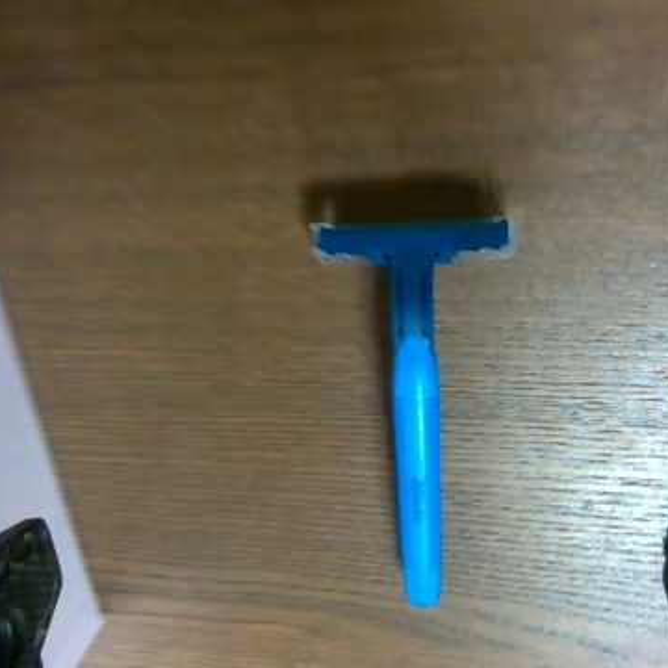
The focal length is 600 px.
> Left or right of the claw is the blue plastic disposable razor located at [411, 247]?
Right, as far as I can tell.
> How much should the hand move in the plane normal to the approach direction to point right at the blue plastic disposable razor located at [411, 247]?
Move 1.4 centimeters to the right and 3.4 centimeters up.
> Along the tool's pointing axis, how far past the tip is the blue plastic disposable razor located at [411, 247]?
Roughly 5.2 centimeters.
